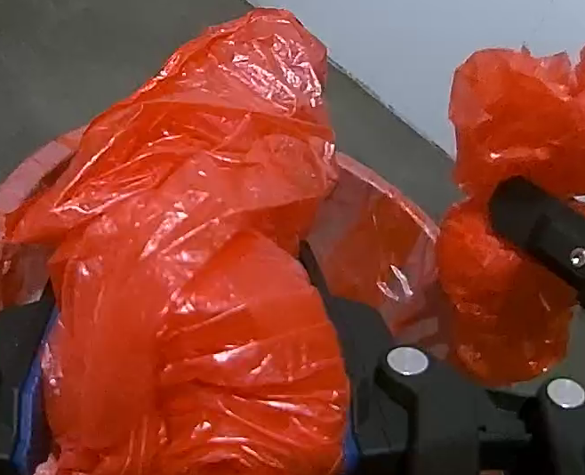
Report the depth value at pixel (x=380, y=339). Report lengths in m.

0.091m

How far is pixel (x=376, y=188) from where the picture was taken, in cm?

35.2cm

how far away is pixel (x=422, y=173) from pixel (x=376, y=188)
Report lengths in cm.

97.2cm

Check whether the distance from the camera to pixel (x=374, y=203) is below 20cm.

no

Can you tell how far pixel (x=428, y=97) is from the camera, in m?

1.336m

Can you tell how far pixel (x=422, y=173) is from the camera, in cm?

128.3cm

